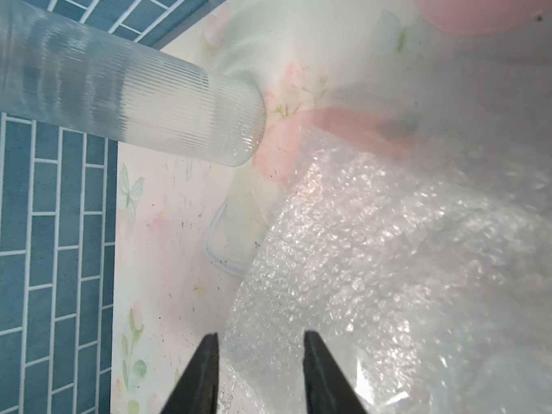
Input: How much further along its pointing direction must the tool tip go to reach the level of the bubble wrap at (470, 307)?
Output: around 0.053 meters
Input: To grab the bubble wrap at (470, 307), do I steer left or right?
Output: right
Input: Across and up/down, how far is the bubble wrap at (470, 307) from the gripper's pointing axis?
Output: right: 0.127 meters, down: 0.043 meters
